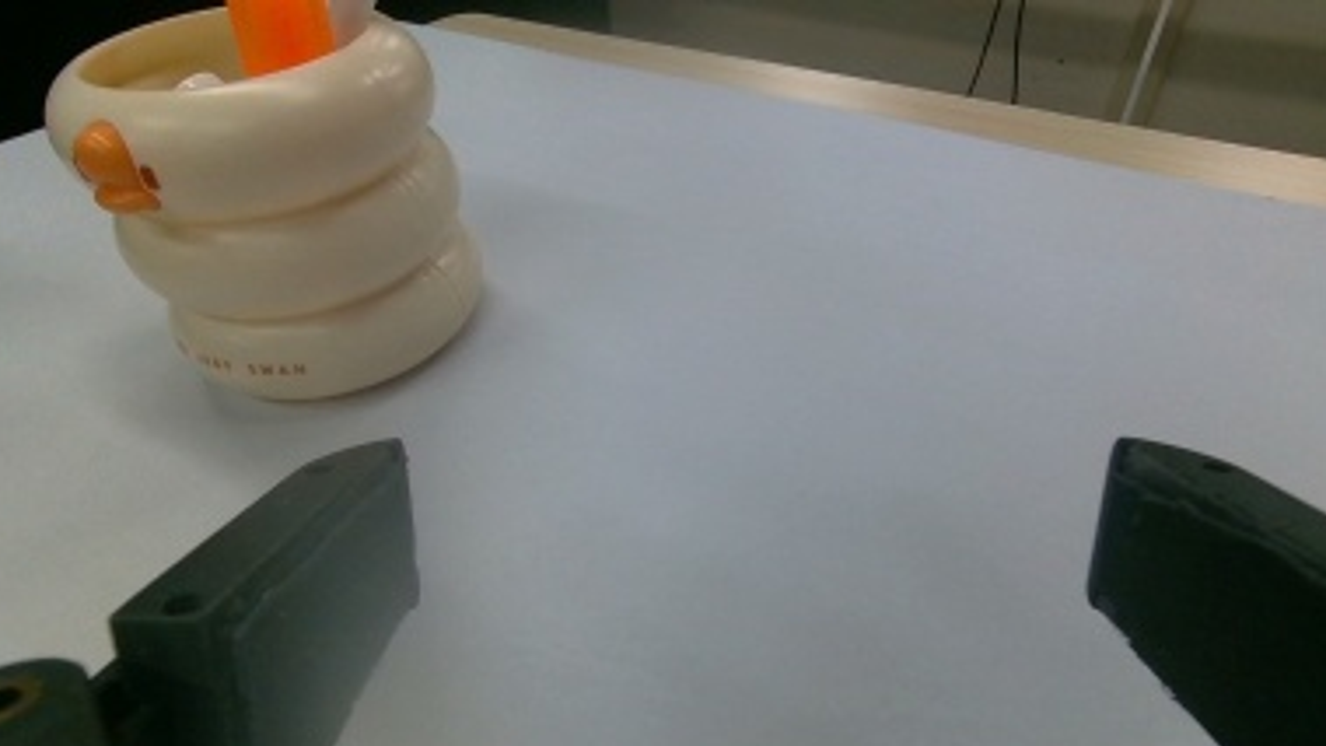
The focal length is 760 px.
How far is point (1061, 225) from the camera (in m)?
0.304
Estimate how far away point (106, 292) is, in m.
0.304
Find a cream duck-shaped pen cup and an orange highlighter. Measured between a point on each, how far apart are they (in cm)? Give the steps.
Cream duck-shaped pen cup: pixel (271, 173), depth ≈ 19.3 cm
Orange highlighter: pixel (285, 43), depth ≈ 19.9 cm
Gap in the image plane ≈ 3.7 cm
Depth gap = 19.9 − 19.3 = 0.6 cm
Distance = √(gap in the image plane² + depth gap²) = √(3.7² + 0.6²) = 3.7 cm
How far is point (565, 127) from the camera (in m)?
0.398
